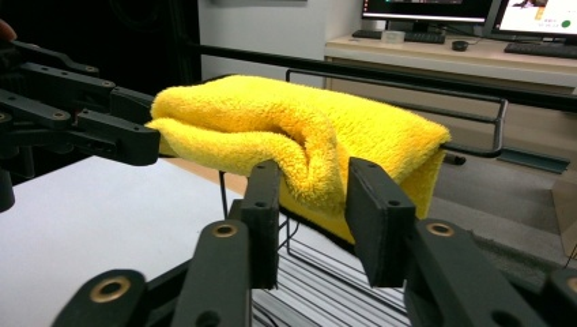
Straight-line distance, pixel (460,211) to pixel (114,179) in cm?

150.6 centimetres

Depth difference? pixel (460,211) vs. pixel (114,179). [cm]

86.3 centimetres

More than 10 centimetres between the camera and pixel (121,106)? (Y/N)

Y

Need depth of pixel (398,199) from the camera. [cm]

7.4 centimetres

